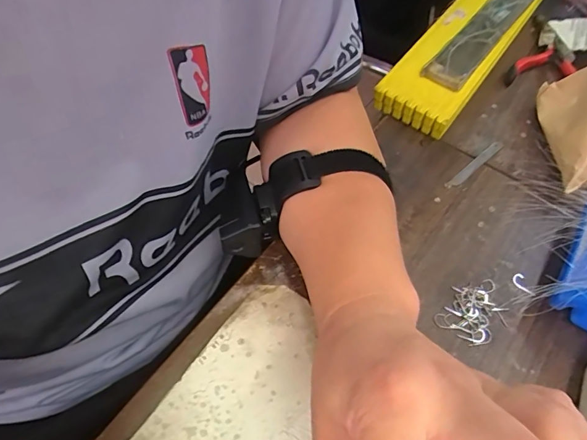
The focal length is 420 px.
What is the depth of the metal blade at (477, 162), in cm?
41.3
